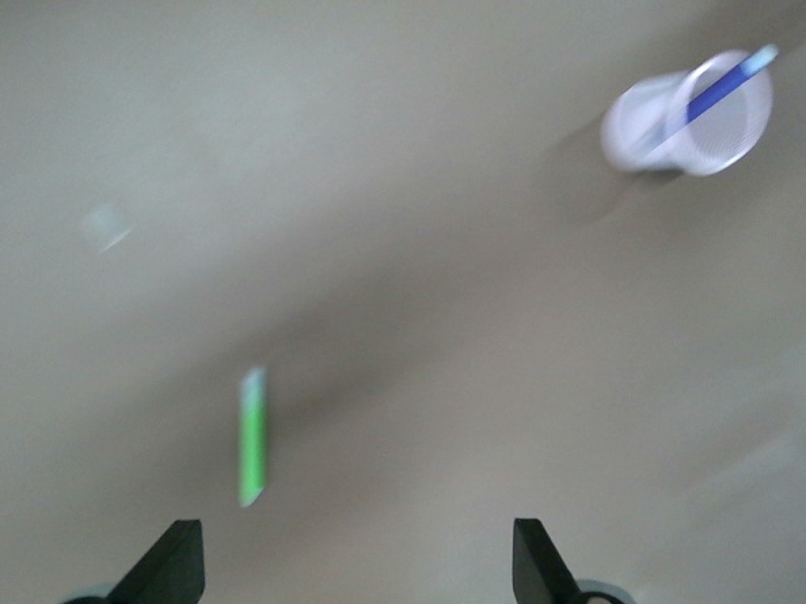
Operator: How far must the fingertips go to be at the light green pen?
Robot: 36 centimeters
